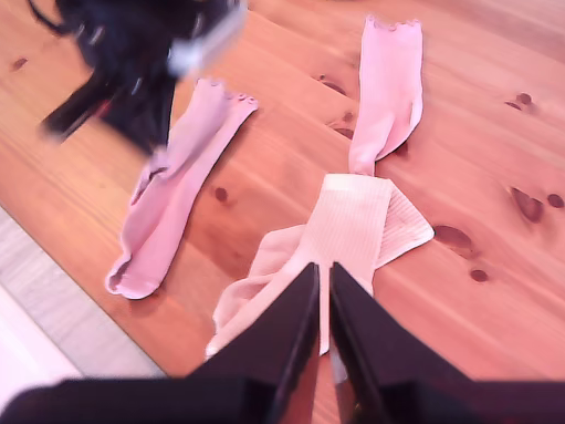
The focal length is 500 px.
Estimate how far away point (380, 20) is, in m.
0.627
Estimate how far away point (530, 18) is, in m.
0.616
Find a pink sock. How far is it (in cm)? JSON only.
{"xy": [177, 171], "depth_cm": 49.6}
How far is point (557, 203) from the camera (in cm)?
46.0
